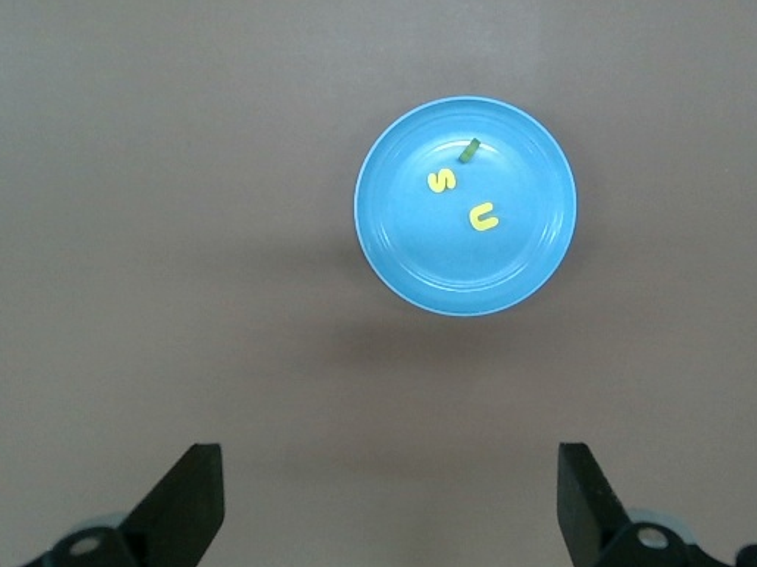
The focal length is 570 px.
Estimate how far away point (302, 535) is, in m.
0.59
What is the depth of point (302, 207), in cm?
53.3
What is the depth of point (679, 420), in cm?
57.1
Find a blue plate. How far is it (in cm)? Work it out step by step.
Pixel: (460, 262)
Endpoints: (354, 206), (576, 206)
Size in the image = 576 - 354 = 222 px
Real size ≈ 19.7 cm
Distance from the camera = focal length × real size / size in the image = 570 × 19.7 / 222 = 50.6 cm
